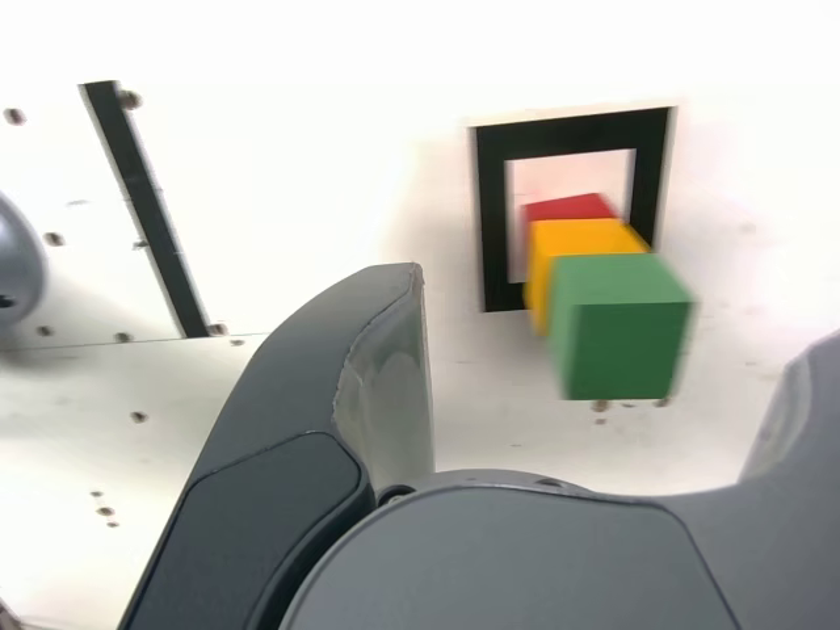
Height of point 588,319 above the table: 5 inches
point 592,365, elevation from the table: 5 inches
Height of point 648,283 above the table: 4 inches
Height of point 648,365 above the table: 5 inches
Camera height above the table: 10 inches
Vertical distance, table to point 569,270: 4 inches
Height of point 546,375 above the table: 0 inches
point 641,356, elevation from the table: 5 inches
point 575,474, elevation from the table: 0 inches
